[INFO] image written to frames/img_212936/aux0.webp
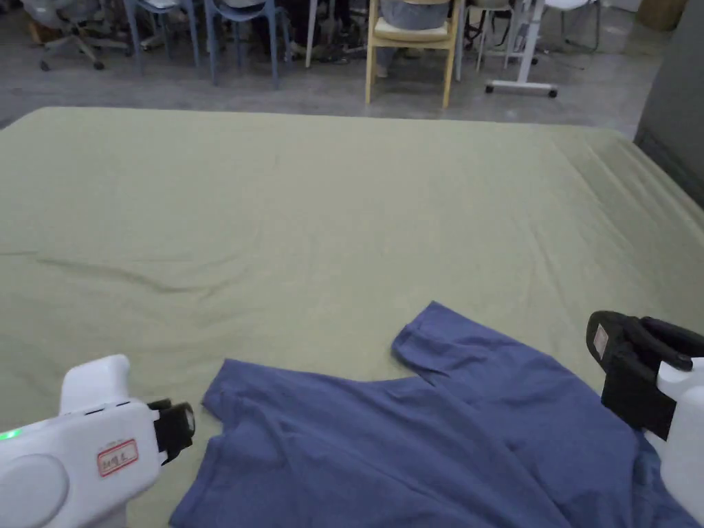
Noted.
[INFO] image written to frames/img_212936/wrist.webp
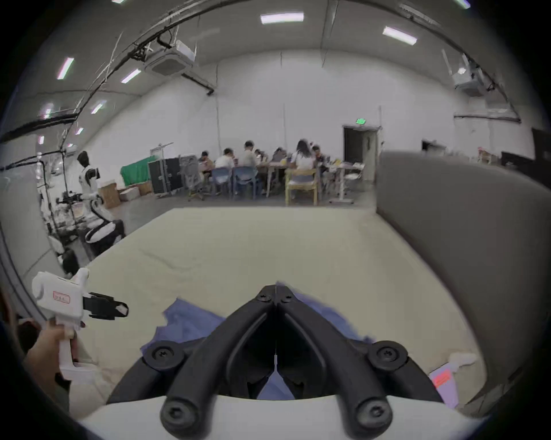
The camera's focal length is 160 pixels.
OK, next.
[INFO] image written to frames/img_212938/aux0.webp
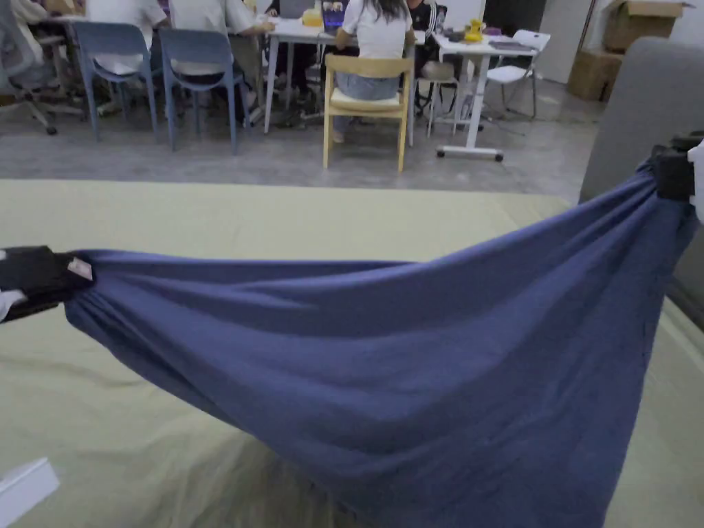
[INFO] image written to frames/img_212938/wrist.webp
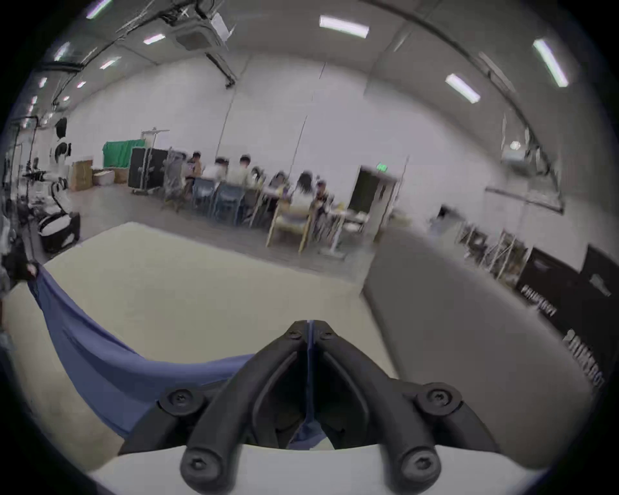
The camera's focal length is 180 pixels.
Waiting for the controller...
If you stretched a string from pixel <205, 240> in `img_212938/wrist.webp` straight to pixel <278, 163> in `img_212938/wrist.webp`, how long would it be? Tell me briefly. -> Close to 3.77 meters.
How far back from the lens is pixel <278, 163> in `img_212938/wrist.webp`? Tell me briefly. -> Close to 5.23 meters.
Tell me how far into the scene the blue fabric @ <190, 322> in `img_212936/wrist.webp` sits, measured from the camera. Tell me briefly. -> It's about 0.40 meters away.
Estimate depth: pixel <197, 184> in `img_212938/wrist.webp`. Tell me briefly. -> I'd say 2.81 meters.
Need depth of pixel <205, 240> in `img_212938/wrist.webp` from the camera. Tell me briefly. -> Around 2.44 meters.
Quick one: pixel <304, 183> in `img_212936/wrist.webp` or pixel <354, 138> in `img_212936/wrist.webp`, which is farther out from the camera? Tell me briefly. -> Pixel <354, 138> in `img_212936/wrist.webp` sits farther back.
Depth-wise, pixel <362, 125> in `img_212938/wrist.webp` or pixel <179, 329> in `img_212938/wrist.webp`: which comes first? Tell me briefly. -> Pixel <179, 329> in `img_212938/wrist.webp` sits closer.
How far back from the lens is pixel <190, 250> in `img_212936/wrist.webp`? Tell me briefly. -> I'd say 0.78 meters.
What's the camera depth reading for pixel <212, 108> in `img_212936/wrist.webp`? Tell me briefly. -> The depth is 5.11 meters.
